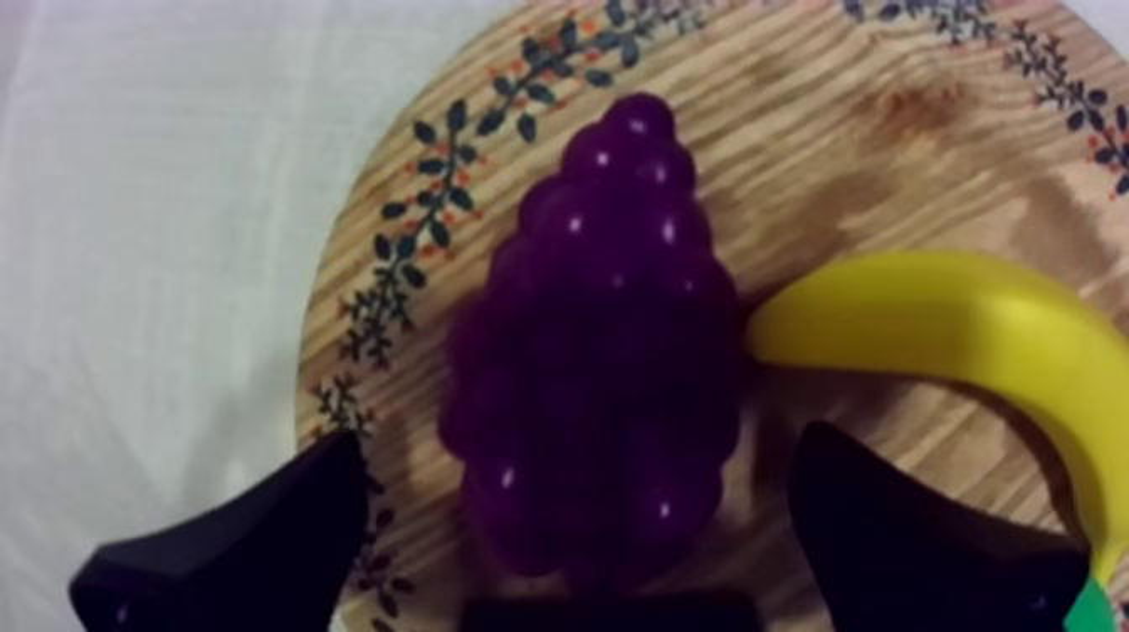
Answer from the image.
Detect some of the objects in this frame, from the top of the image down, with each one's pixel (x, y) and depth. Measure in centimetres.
1. round wooden plate: [817, 133], 16.4 cm
2. yellow toy banana: [1012, 331], 12.6 cm
3. purple toy grapes: [590, 409], 13.5 cm

